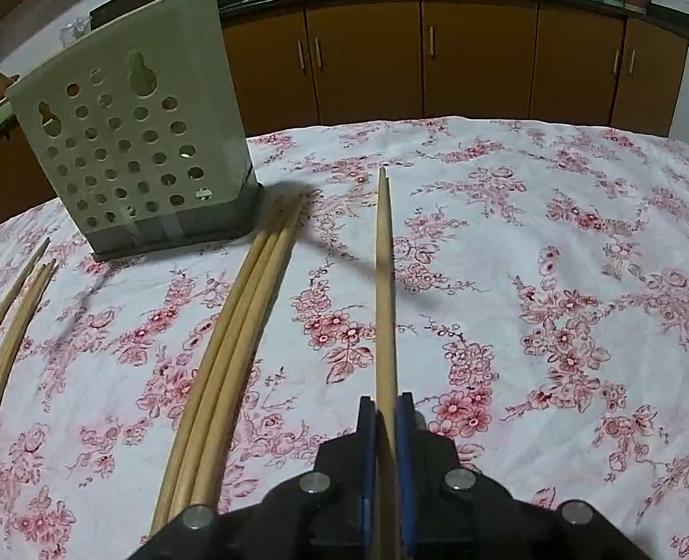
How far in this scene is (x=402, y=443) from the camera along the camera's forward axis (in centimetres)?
9.1

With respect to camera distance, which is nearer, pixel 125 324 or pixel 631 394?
pixel 631 394

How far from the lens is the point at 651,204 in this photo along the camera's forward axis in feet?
0.67

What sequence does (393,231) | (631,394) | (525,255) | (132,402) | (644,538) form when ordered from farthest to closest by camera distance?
(393,231) > (525,255) > (132,402) > (631,394) > (644,538)

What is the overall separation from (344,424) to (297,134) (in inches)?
10.50

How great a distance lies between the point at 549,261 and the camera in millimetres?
174

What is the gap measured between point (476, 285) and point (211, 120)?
0.504 ft

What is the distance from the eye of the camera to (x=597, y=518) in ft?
0.17

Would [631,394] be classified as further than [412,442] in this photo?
Yes

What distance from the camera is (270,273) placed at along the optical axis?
184mm

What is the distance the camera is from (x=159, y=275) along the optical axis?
0.21 meters

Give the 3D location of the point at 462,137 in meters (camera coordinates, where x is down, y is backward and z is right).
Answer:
(-0.119, -0.287, 0.094)

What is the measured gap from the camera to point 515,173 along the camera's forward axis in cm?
24.0

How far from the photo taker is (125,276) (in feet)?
0.70

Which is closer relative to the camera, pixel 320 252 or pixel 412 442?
pixel 412 442

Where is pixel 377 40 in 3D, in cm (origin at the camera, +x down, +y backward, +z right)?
(-81.7, -110.2, 8.8)

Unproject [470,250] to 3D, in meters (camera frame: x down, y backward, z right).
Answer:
(-0.016, -0.186, 0.064)

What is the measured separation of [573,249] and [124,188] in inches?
10.17

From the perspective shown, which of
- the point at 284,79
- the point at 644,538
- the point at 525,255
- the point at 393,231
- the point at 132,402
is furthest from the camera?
the point at 284,79

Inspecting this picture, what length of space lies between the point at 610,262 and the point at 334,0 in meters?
1.25

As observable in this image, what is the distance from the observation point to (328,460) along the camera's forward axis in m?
0.09

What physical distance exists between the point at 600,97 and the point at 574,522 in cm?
164.4

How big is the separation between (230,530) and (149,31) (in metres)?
0.19
